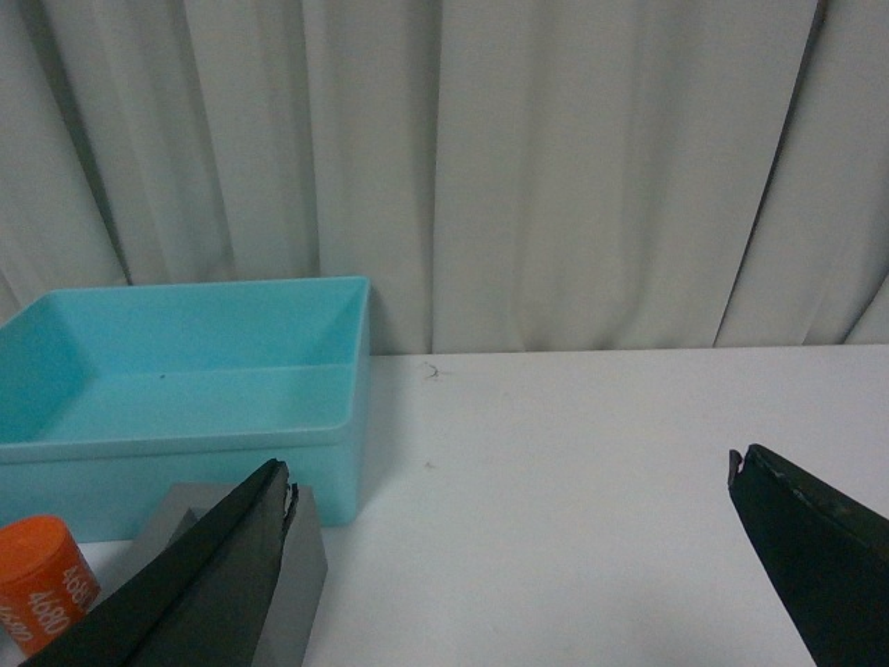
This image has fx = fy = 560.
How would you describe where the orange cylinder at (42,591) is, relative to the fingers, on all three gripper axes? 22.9 centimetres left, 19.9 centimetres down, 11.4 centimetres forward
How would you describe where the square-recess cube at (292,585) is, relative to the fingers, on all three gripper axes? 9.5 centimetres left, 20.5 centimetres down, 12.3 centimetres forward
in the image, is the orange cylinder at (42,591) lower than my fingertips yes
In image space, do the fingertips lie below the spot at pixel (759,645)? no
